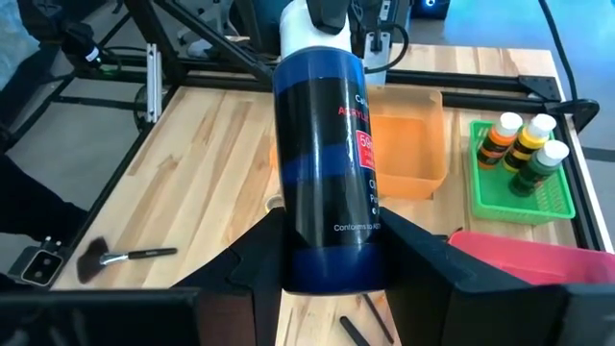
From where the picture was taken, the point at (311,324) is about 399mm away.
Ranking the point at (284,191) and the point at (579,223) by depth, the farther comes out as the point at (579,223).
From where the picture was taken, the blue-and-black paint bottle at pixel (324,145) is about 95mm away.
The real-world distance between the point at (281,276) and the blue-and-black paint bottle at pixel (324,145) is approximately 40mm.
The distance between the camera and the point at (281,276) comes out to 89mm.
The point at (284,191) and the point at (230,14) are 2386mm apart.
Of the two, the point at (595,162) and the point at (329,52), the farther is the point at (595,162).
